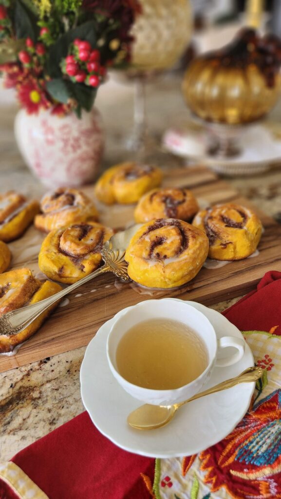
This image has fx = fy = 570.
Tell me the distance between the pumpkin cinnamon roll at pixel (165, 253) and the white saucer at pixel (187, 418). around 7.2 in
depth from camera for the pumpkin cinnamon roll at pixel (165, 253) around 23.2 in
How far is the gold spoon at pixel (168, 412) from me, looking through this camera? around 18.4 in
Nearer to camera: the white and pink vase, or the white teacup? the white teacup
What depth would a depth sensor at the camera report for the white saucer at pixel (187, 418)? around 18.3 in
